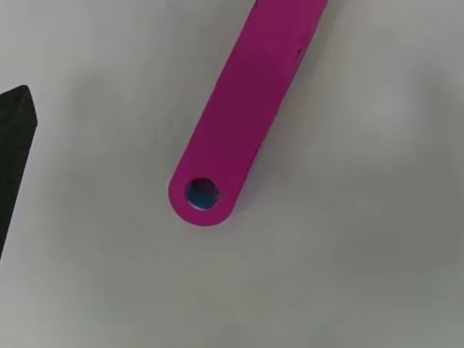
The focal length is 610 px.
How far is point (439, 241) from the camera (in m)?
0.18
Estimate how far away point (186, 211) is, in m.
0.17
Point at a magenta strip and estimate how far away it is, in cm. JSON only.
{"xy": [276, 33], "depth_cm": 18.0}
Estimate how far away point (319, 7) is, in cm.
18.2
